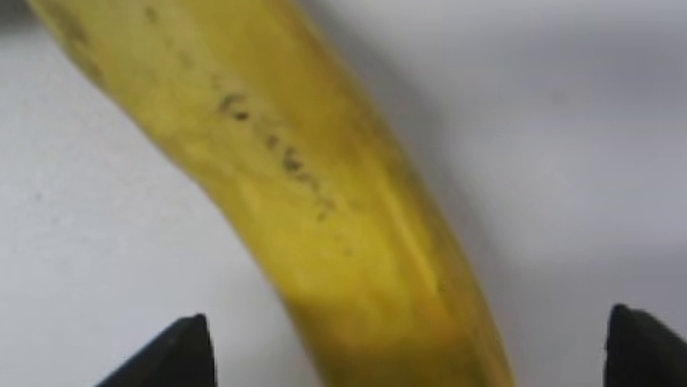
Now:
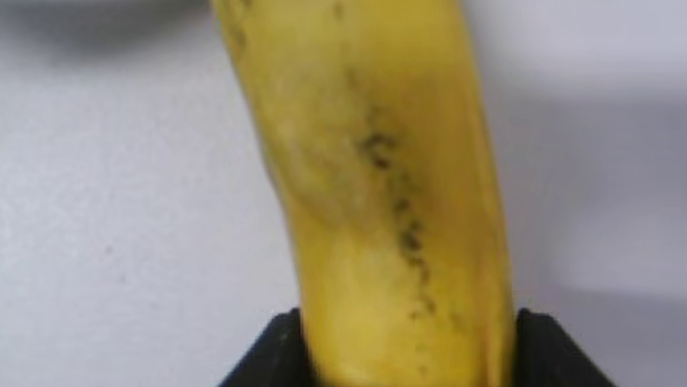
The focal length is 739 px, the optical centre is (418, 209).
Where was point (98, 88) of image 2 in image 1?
[19, 61]
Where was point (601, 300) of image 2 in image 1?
[490, 199]
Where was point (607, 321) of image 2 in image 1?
[497, 217]
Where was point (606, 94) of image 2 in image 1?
[474, 19]
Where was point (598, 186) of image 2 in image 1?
[476, 101]
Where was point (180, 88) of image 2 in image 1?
hidden
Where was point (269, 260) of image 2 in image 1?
[194, 197]
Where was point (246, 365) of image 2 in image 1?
on the gripper
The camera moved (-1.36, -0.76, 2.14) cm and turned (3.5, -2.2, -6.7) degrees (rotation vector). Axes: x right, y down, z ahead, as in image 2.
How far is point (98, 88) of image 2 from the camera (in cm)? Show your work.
Same point in image 1: (19, 61)
Lens distortion: small
Without the rotation = (19, 61) rotated by (-3.5, 2.2, 6.7) degrees = (76, 67)
Disparity in x = 76 − 98 = -22 px
Pixels from centre = 76 − 418 = -342 px
Depth = (focal length × move right − pixels from centre × move ahead) / disparity = (739 × (-1.36) − (-342) × 2.14) / (-22) = (-1005.04 − (-731.88)) / (-22) = -273.16 / (-22) = 12.4 cm
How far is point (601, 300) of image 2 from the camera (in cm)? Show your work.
Same point in image 1: (490, 199)
Lens distortion: small
Without the rotation = (490, 199) rotated by (-3.5, 2.2, 6.7) degrees = (517, 254)
Disparity in x = 517 − 601 = -84 px
Pixels from centre = 517 − 418 = 99 px
Depth = (focal length × move right − pixels from centre × move ahead) / disparity = (739 × (-1.36) − 99 × 2.14) / (-84) = (-1005.04 − 211.86) / (-84) = -1216.9 / (-84) = 14.5 cm
